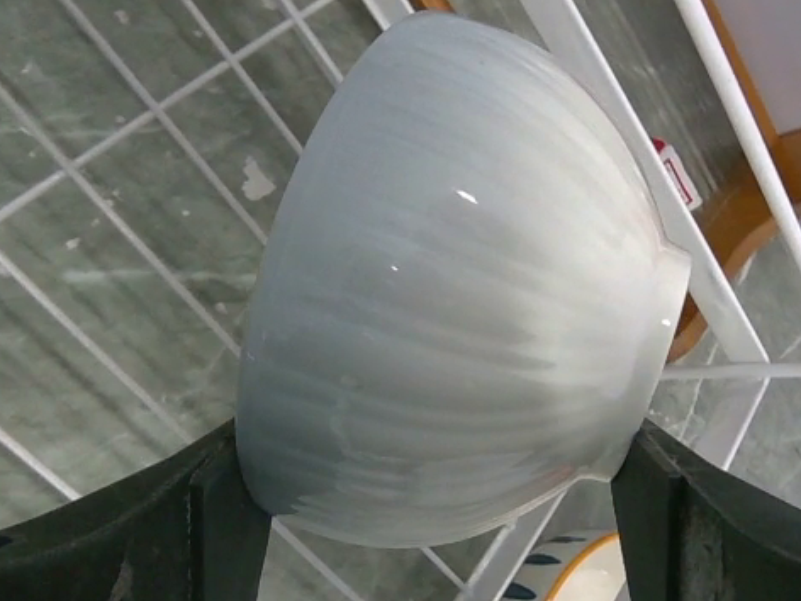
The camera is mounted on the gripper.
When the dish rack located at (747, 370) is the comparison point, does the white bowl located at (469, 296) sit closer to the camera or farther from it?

Closer

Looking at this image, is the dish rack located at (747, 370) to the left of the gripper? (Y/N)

N

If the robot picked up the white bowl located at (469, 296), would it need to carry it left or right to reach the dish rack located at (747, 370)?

Right

